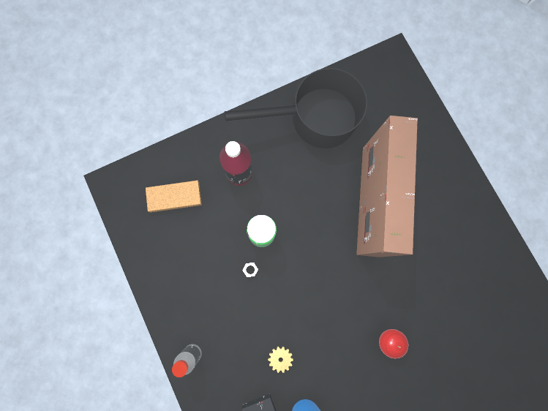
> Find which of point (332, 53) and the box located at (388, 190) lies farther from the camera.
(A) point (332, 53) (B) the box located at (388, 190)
(A)
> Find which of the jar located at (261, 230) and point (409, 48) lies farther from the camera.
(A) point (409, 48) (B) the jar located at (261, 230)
(A)
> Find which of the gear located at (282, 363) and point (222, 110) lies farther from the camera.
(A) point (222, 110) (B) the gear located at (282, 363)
(A)
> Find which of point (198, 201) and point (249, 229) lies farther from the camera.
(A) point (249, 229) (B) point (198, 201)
(B)
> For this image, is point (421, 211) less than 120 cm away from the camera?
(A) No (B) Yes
(B)
